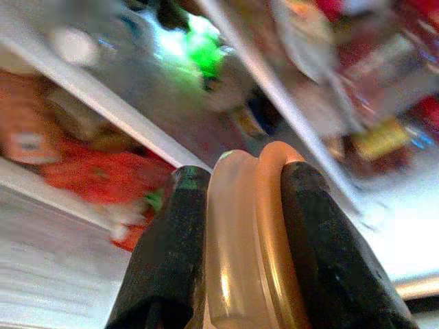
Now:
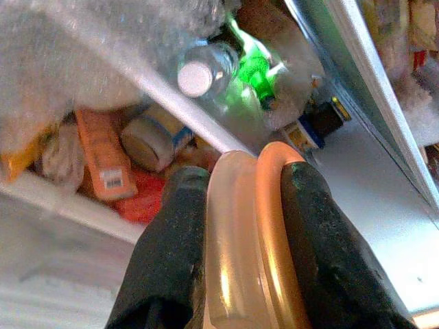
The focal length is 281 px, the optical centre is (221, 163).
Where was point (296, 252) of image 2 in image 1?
on the gripper
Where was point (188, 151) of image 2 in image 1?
hidden
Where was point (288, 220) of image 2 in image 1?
on the gripper
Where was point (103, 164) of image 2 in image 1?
[22, 128]
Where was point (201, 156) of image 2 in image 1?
hidden
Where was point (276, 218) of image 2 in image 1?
on the gripper
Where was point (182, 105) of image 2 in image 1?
[61, 70]
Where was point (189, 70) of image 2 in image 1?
[65, 37]
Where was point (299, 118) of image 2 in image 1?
[248, 103]
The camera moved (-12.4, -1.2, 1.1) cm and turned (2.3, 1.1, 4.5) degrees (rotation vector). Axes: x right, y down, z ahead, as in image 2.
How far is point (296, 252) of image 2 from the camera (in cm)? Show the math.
Same point in image 1: it moves with the camera, so can't triangulate
Depth by eye: about 6.6 cm
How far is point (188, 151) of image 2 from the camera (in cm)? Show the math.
Same point in image 1: hidden, so can't triangulate
Depth by eye: about 43.8 cm
